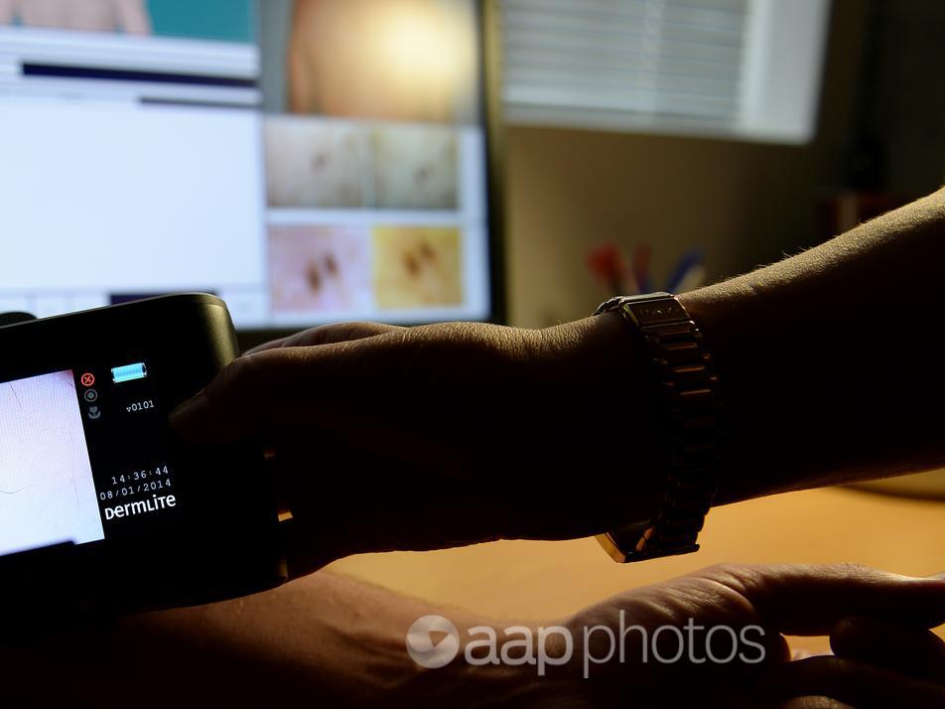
range the metal wristwatch seen at (678, 428) to the black handheld device seen at (11, 478) = 17.3 cm
the metal wristwatch seen at (678, 428) camera distance = 23.5 cm
spatial distance the spot at (924, 275) to the spot at (293, 388) = 16.2 cm
camera-to-black handheld device seen at (11, 478) distance = 25.0 cm
distance the spot at (864, 596) to the spot at (74, 332) = 22.8 cm
distance camera to the spot at (864, 596) = 26.0 cm
